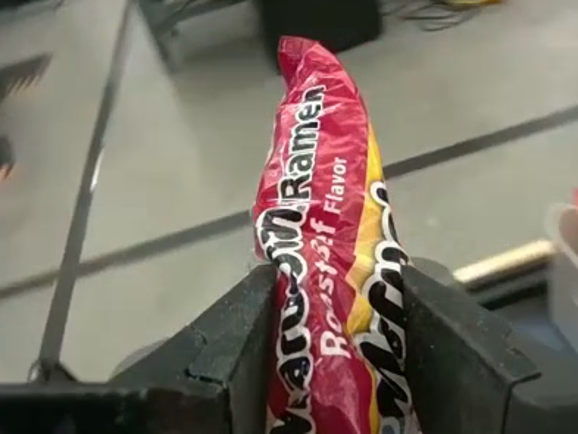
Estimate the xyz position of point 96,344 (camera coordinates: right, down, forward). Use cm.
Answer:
(-57.5, 38.1, 143.3)

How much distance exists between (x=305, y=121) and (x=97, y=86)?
9.807 ft

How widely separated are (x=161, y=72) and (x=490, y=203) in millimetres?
2000

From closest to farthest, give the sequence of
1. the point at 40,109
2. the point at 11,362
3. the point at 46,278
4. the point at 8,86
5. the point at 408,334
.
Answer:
the point at 408,334
the point at 11,362
the point at 46,278
the point at 40,109
the point at 8,86

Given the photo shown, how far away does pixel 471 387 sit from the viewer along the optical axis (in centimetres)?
7.0

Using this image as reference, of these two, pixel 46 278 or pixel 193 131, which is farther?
pixel 193 131

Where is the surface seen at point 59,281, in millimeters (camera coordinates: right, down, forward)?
(-800, 225, 1668)

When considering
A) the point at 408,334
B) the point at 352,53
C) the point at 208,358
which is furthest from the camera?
the point at 352,53

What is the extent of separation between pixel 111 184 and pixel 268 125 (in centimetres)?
71.8

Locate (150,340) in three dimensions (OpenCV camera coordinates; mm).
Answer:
(-402, 359, 1399)

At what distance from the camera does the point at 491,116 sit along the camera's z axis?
178.8 cm

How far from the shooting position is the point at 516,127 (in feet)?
5.619

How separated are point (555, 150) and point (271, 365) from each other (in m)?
1.760

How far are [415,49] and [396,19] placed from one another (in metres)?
0.377

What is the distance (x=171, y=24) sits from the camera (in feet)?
8.699

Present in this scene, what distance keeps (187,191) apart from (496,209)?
111.3cm

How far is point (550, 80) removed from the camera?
1.875 metres

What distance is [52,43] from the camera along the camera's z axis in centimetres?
353.3

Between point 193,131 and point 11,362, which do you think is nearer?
point 11,362

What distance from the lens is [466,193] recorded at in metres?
1.532

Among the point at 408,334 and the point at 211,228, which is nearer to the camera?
the point at 408,334

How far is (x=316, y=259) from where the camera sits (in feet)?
0.308

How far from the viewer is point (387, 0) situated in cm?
276.1
